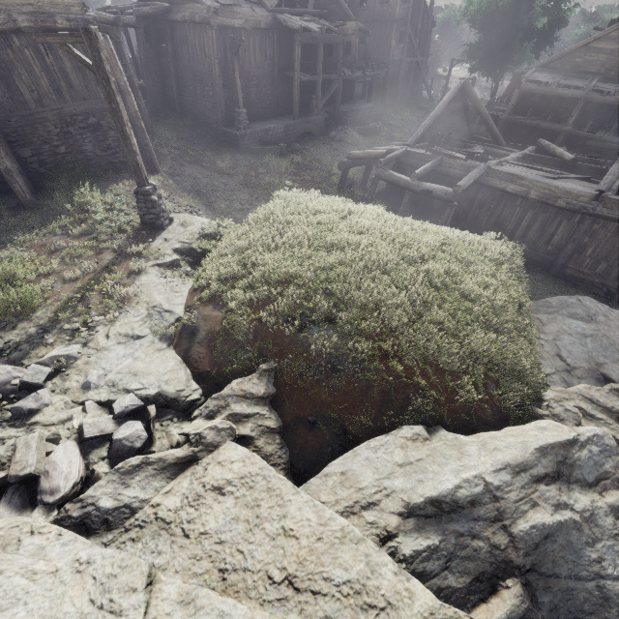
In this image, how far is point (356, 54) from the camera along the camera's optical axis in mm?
27375

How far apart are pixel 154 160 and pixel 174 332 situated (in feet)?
37.0

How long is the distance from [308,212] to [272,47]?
64.9ft

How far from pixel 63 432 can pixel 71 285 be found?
4.13 metres

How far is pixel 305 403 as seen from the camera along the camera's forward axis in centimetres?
615

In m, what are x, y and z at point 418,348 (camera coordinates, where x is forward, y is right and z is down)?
(6.41, 2.25, 0.81)

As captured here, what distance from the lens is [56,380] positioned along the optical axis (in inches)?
228

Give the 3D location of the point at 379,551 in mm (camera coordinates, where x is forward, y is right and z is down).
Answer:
(4113, 932, 3220)

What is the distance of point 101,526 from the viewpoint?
431 centimetres

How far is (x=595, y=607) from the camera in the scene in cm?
455

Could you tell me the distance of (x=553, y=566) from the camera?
4.59 metres

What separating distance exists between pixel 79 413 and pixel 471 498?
6.51 meters

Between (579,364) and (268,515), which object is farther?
(579,364)

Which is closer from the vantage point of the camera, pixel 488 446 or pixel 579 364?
pixel 488 446

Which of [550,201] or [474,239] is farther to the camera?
[550,201]

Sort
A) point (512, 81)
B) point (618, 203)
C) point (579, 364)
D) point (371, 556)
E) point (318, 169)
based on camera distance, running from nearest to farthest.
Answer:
point (371, 556) → point (579, 364) → point (618, 203) → point (318, 169) → point (512, 81)

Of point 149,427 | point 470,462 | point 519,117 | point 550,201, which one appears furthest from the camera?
point 519,117

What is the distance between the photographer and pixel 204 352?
22.4 ft

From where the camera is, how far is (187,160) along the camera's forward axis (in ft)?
60.1

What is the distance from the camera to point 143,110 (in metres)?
17.6

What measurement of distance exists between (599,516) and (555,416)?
187cm

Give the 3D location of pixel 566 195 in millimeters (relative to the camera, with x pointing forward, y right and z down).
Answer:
(13156, 10916, -4831)

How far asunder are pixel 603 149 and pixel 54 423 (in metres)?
37.5
